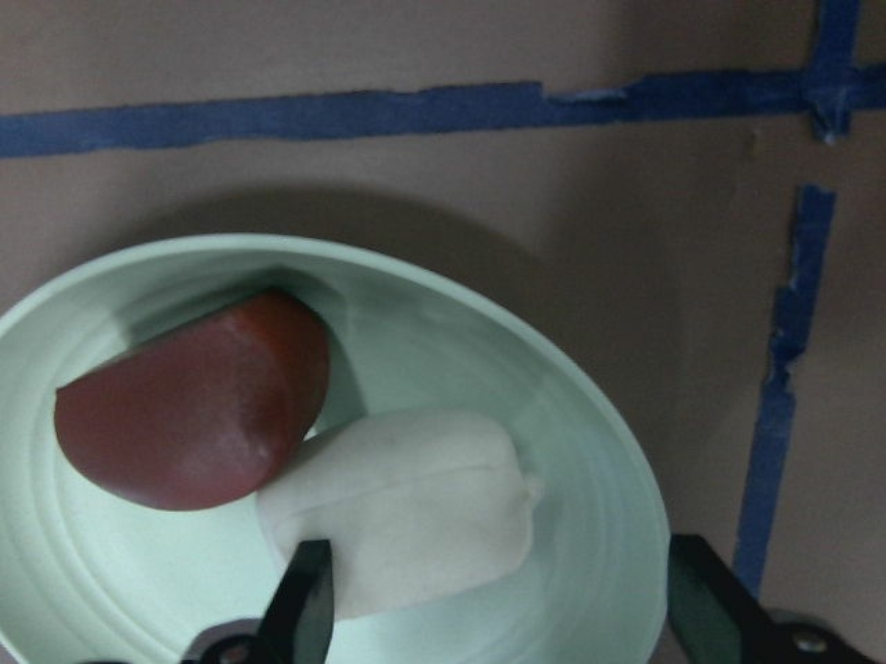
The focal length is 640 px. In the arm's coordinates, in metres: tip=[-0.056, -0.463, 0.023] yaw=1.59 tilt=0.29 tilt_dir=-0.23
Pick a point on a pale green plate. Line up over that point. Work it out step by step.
Pale green plate: pixel (108, 577)
Spot straight below the gripper: (496, 564)
Gap right in the picture ≈ -0.123 m
Gap up in the picture ≈ -0.032 m
Picture right, in the arm's axes = (cos(yaw), sin(yaw)) = (cos(1.59), sin(1.59)) = (-0.019, 1.000)
Picture up, in the arm's axes = (-sin(yaw), cos(yaw)) = (-1.000, -0.019)
Move = gap right · picture right + gap up · picture up = -0.123 · (-0.019, 1.000) + (-0.032) · (-1.000, -0.019) = (0.034, -0.122) m
New position = tip + move = (-0.056, -0.463) + (0.034, -0.122) = (-0.022, -0.585) m
Length of the move = √(0.034² + (-0.122)²) = 0.127 m
Already lined up (within 0.02 m)? 0.127 ≥ 0.02, so no
